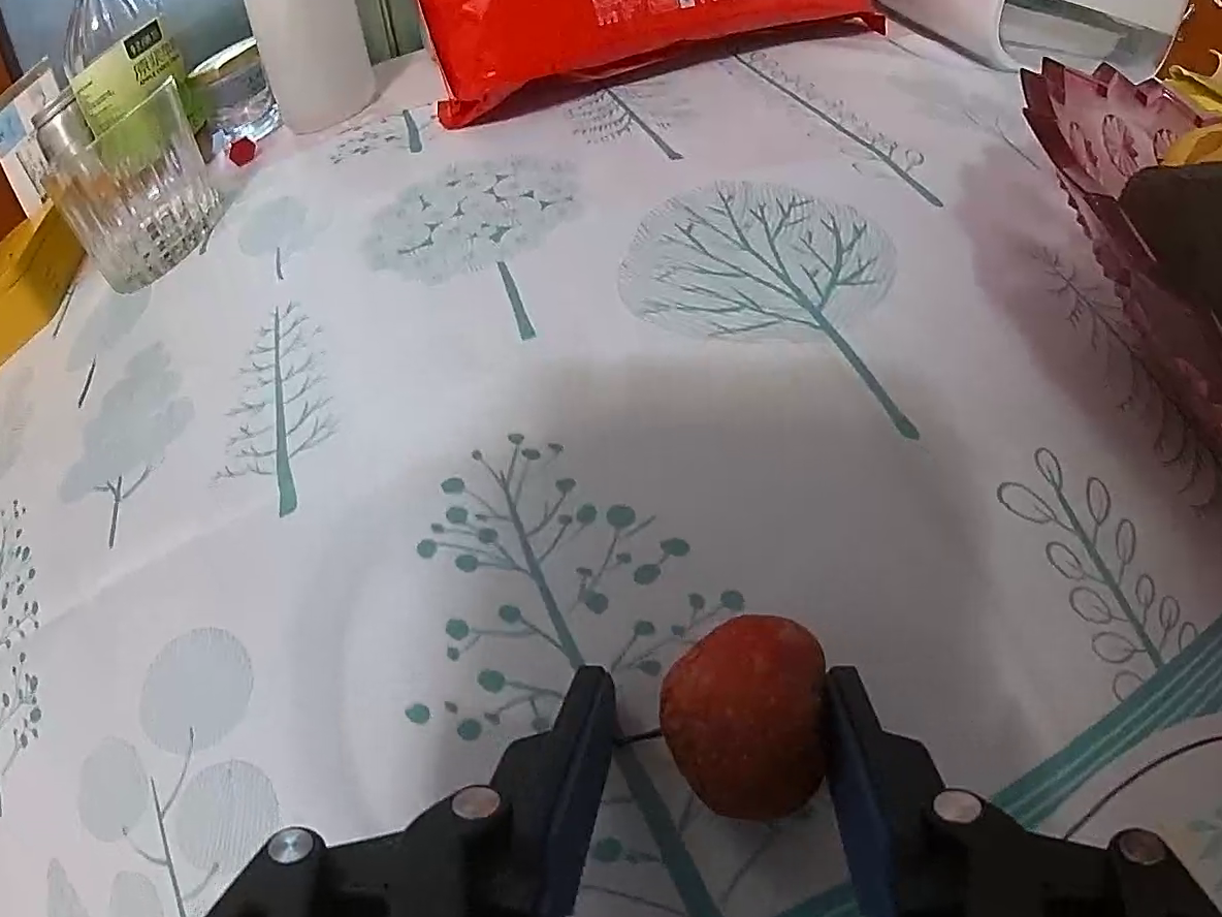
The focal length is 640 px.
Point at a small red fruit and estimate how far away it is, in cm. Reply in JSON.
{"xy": [746, 715], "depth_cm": 9.7}
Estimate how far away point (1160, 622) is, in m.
0.14
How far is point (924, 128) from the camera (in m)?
0.26
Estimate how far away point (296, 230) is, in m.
0.21
